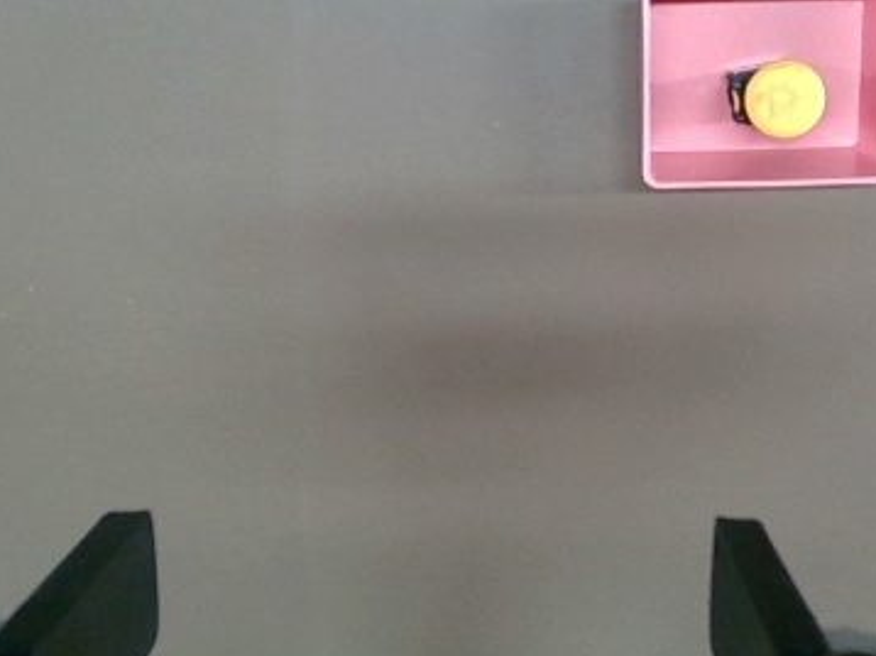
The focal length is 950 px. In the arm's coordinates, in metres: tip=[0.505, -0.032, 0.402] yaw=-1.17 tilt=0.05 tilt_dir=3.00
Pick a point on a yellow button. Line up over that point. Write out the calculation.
Yellow button: pixel (784, 94)
Where the gripper would land: (497, 190)
Gap right in the picture ≈ 0.144 m
Gap up in the picture ≈ 0.061 m
Picture right, in the arm's axes = (cos(yaw), sin(yaw)) = (cos(-1.17), sin(-1.17)) = (0.390, -0.921)
Picture up, in the arm's axes = (-sin(yaw), cos(yaw)) = (0.921, 0.390)
Move = gap right * picture right + gap up * picture up = 0.144 * (0.390, -0.921) + 0.061 * (0.921, 0.390) = (0.112, -0.109) m
Goal = tip + move = (0.505, -0.032) + (0.112, -0.109) = (0.617, -0.141) m
Length of the move = sqrt(0.112^2 + (-0.109)^2) = 0.156 m
Lined up before moving (within 0.02 m)? 0.156 >= 0.02, so no
